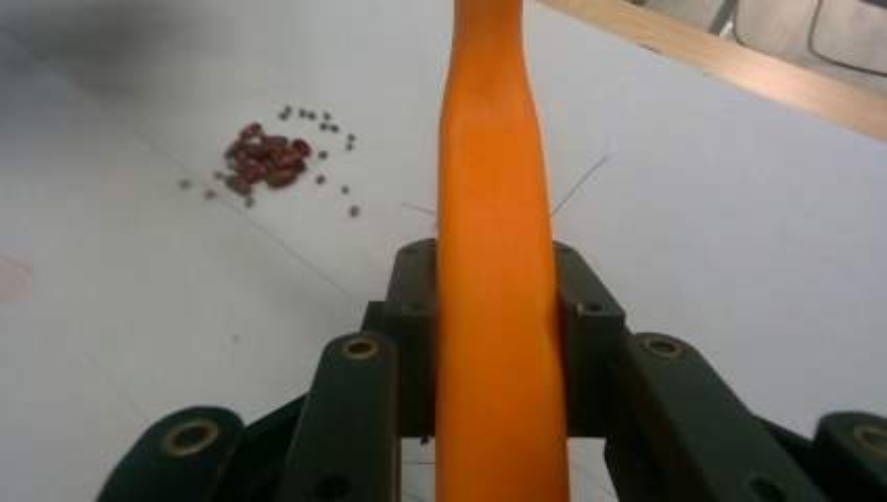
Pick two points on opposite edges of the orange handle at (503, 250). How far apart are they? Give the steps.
Real span ~ 2.3 cm
Opposite edges: (438, 253), (551, 249)
Span in the image = sqrt((551 - 438)**2 + (253 - 249)**2) = 113 px
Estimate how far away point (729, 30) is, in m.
1.579
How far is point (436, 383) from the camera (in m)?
0.082
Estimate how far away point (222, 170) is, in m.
0.257
